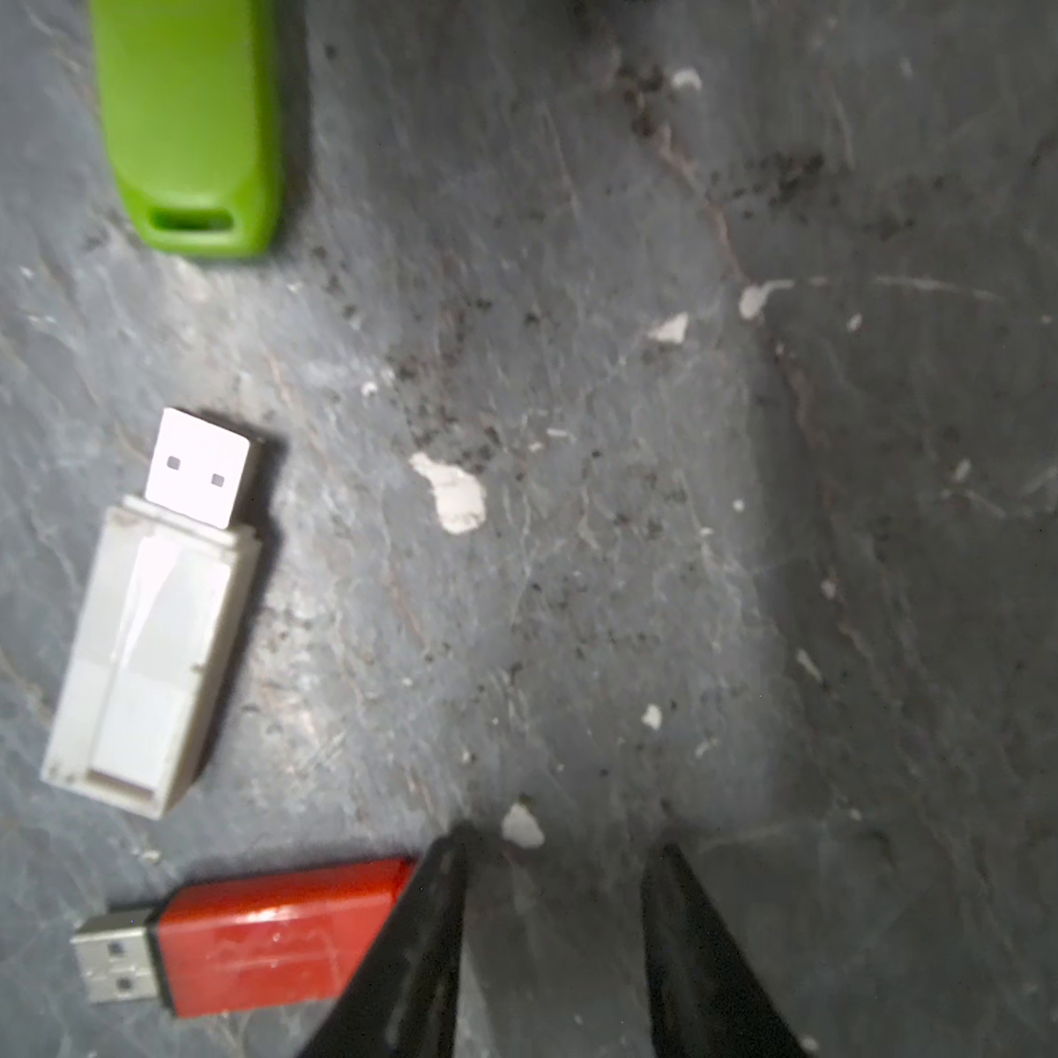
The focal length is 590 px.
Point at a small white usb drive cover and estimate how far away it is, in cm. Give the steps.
Location: (174, 560)
Endpoints: (105, 801), (214, 424)
Apparent size = √((214 − 105)² + (801 − 424)²) = 392 px
Real size ≈ 5.4 cm
Distance from the camera = focal length × real size ÷ apparent size = 590 × 5.4 ÷ 392 = 8.1 cm
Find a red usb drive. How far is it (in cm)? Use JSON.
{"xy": [250, 942], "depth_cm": 9.2}
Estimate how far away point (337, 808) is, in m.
0.097
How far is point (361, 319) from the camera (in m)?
0.085
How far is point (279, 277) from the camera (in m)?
0.083
